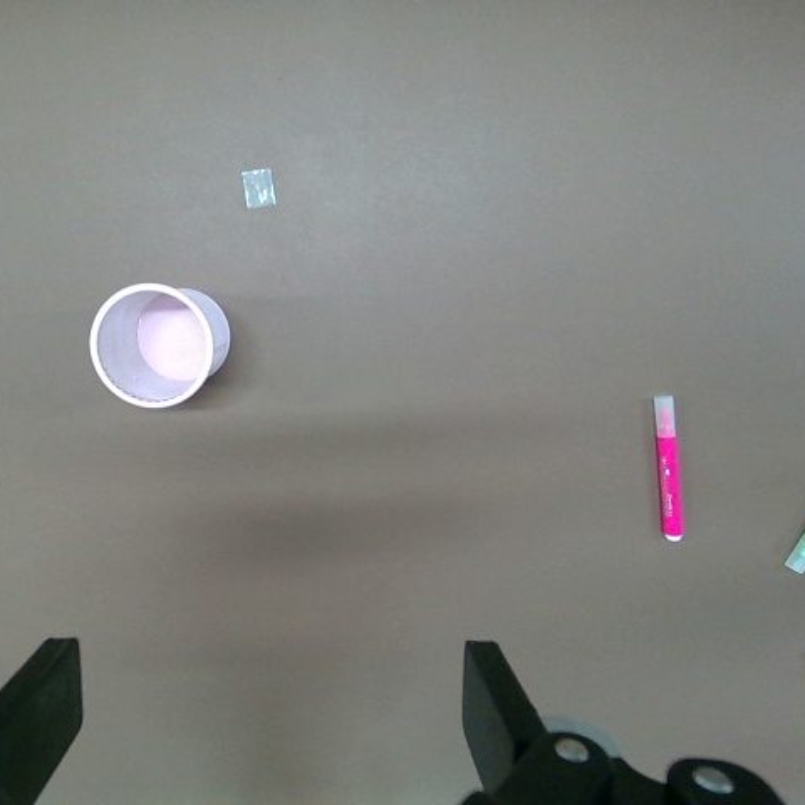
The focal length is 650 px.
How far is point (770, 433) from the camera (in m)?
0.568
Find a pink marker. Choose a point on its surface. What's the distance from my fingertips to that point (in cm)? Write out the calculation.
Where the fingertips would meet: pixel (274, 655), depth: about 16.4 cm
Pink marker: pixel (669, 477), depth: about 57.4 cm
Forward = object depth - fingertip depth = 57.4 - 16.4 = 41.0 cm
Right of the fingertips: about 32.5 cm
Down from the fingertips: about -0.2 cm
Total distance = sqrt(forward^2 + right^2 + down^2) = sqrt(41.0^2 + 32.5^2 + (-0.2)^2) = 52.3 cm
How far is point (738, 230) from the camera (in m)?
0.532
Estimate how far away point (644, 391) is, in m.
0.563
